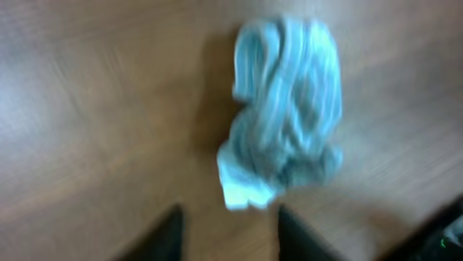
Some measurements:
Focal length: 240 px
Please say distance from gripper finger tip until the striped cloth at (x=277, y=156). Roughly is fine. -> The striped cloth at (x=277, y=156) is 5 inches away.
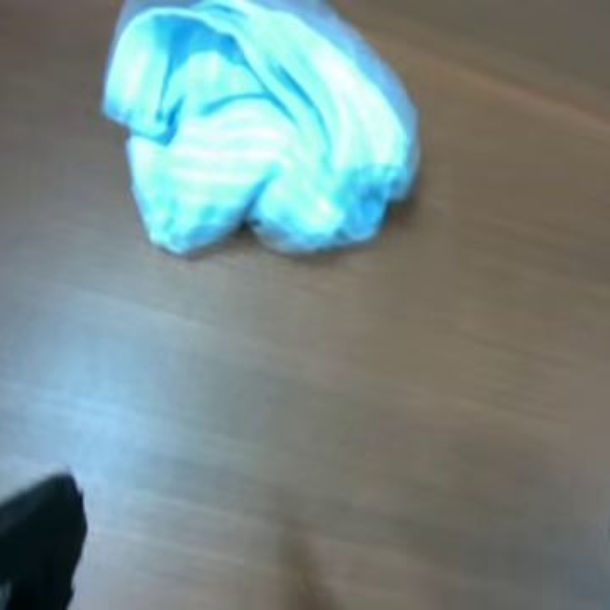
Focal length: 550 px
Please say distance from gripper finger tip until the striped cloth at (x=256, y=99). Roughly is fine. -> The striped cloth at (x=256, y=99) is 8 inches away.
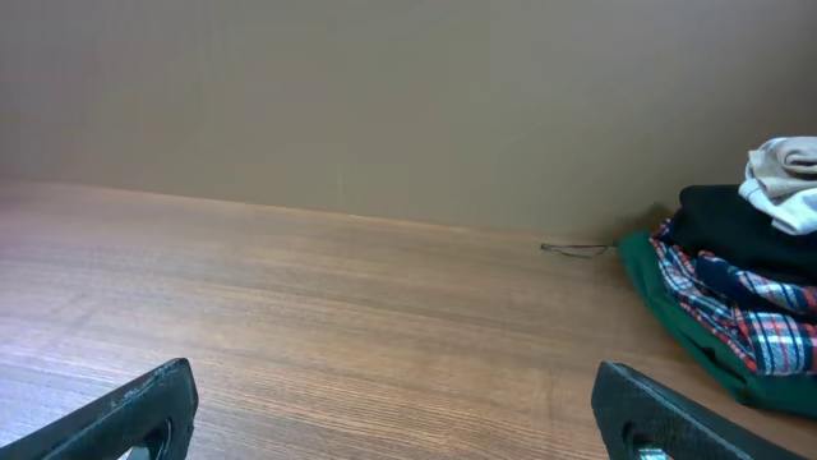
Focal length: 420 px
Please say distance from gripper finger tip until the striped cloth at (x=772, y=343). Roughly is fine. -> The striped cloth at (x=772, y=343) is 14 inches away.
